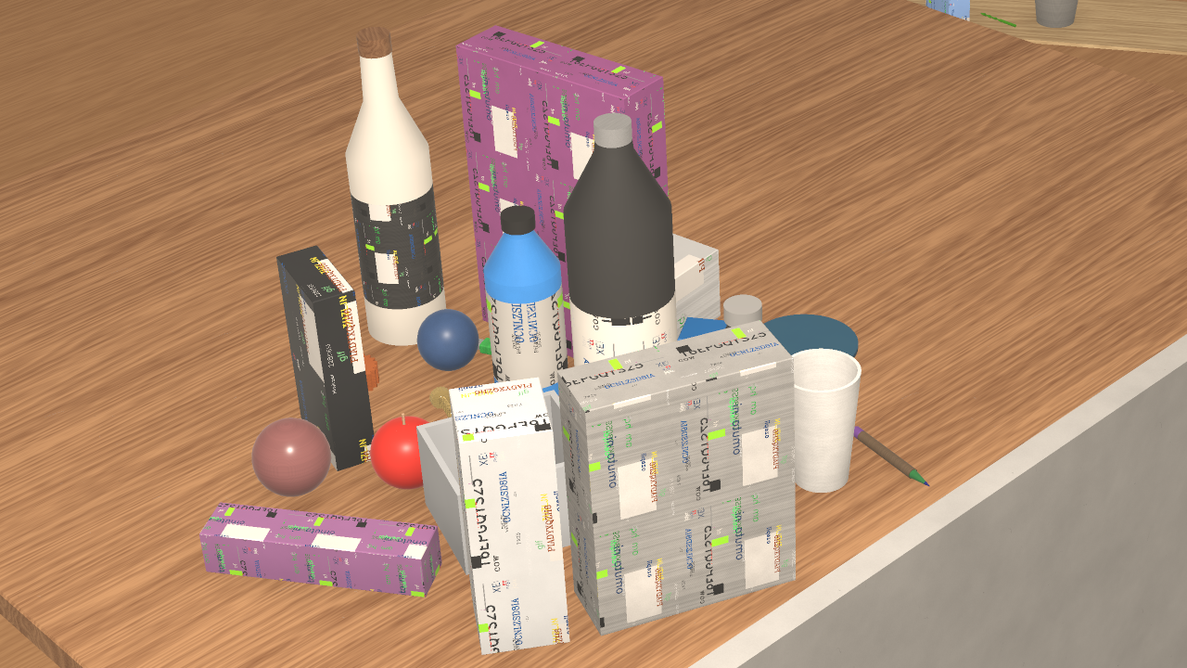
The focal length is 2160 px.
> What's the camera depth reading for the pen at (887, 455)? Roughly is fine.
182 centimetres
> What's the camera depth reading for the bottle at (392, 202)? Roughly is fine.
195 centimetres
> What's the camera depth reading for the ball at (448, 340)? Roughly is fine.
195 centimetres
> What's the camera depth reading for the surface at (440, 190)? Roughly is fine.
229 centimetres
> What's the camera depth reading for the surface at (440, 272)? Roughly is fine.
203 centimetres
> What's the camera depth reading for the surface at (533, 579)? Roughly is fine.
162 centimetres
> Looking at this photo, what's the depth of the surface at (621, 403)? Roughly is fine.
156 centimetres
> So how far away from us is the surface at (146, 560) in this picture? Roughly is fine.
177 centimetres
